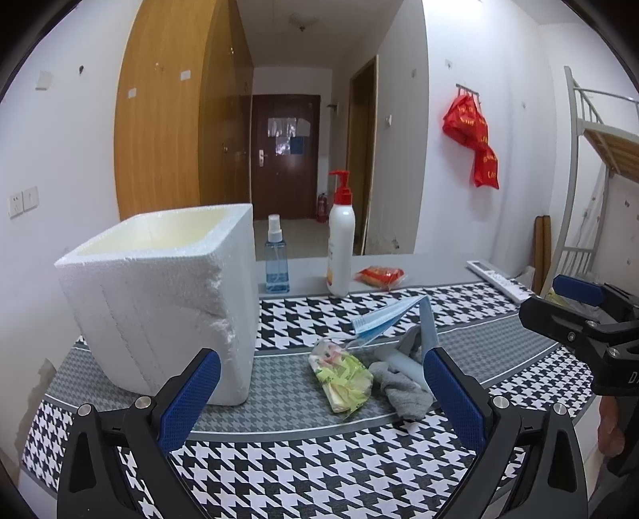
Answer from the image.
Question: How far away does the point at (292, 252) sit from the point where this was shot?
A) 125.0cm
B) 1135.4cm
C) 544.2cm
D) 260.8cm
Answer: D) 260.8cm

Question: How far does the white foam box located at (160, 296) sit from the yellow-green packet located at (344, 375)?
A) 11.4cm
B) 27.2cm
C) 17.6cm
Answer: C) 17.6cm

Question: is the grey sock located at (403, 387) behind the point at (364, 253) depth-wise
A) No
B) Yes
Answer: A) No

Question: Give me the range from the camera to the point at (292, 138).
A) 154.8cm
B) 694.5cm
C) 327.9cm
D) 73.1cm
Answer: C) 327.9cm

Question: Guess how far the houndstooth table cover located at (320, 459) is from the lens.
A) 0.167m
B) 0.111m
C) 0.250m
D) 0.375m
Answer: A) 0.167m

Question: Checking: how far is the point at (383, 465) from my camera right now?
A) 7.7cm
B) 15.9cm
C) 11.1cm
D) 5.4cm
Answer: B) 15.9cm

